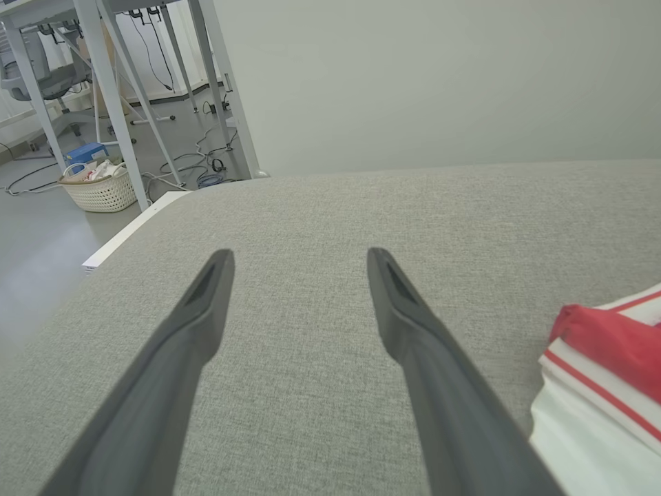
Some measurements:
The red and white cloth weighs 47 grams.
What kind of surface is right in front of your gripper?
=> A grey, fabric-like surface
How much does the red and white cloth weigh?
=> The red and white cloth weighs 47 grams.
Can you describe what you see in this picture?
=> Two grey gripper fingers reach over a grey fabric-like surface with a folded red and white cloth on the right, and a woven basket, cables and table legs are in the background.
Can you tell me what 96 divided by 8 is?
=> It's 12
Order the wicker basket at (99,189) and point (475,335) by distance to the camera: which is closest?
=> point (475,335)
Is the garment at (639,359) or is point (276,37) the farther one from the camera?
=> point (276,37)
